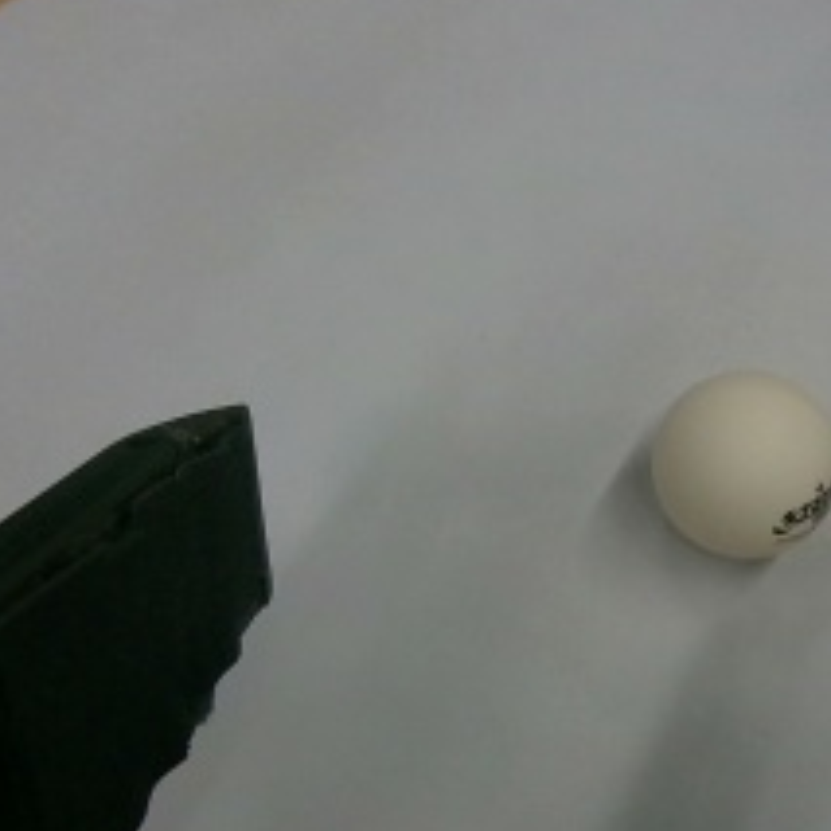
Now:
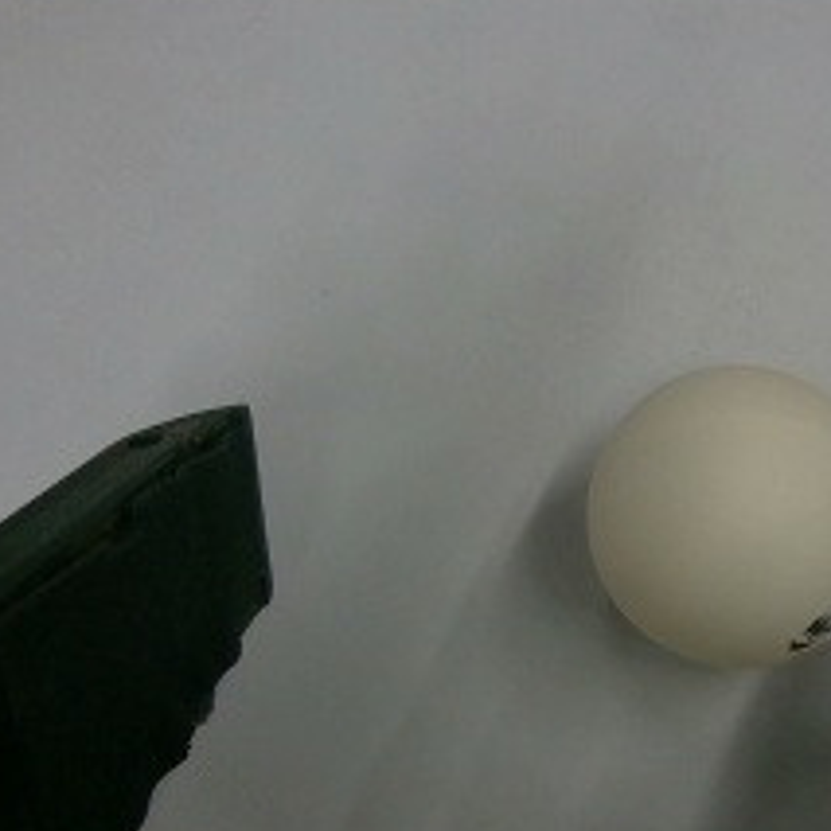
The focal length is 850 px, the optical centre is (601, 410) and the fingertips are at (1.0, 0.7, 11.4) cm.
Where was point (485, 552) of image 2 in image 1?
[579, 501]
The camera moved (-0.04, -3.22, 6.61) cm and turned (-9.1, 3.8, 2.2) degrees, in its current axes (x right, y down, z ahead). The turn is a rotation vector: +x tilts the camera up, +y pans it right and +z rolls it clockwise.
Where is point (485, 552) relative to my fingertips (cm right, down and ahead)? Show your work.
In image 1: (579, 501)
Lens distortion: small
With the camera's turn undone = (579, 501) rotated by (9.1, -3.8, -2.2) degrees = (523, 368)
Shift in y = 368 − 552 = -184 px
Pixels from centre = 368 − 410 = -42 px
Depth = (focal length × move down − pixels from centre × move ahead) ÷ shift = (850 × (-3.22) − (-42) × 6.61) ÷ (-184) = (-2737 − (-277.62)) ÷ (-184) = -2459.38 ÷ (-184) = 13.4 cm
Right of the camera = (x − centre x) × depth ÷ focal length = (485 − 601) × 13.4 ÷ 850 = -1.8 cm
Down from the camera = (y − centre y) × depth ÷ focal length = (552 − 410) × 13.4 ÷ 850 = 2.2 cm
From the fingertips = (right, down, depth) − fingertips = (-1.8, 2.2, 13.4) − (1.0, 0.7, 11.4) = (-2.8, 1.5, 2.0) cm
Between the fingers? no
